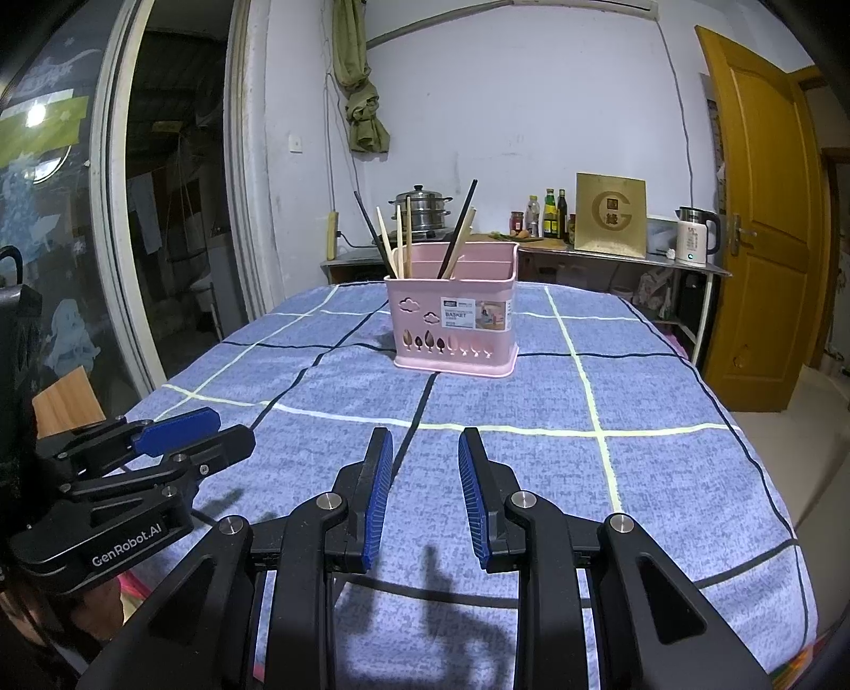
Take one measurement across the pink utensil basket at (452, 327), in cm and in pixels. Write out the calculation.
True size ≈ 13.9 cm
Edge pixels: (390, 310), (512, 309)
Size in pixels = √((512 − 390)² + (310 − 309)²) = 122 px
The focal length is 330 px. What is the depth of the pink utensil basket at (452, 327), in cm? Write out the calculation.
Depth = focal length × true size ÷ size in pixels = 330 × 13.9 ÷ 122 = 37.6 cm
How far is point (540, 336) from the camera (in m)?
0.448
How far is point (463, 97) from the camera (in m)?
1.329
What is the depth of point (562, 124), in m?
1.233
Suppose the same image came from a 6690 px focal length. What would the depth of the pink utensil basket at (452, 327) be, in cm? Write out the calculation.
Depth = focal length × true size ÷ size in pixels = 6690 × 13.9 ÷ 122 = 762.2 cm
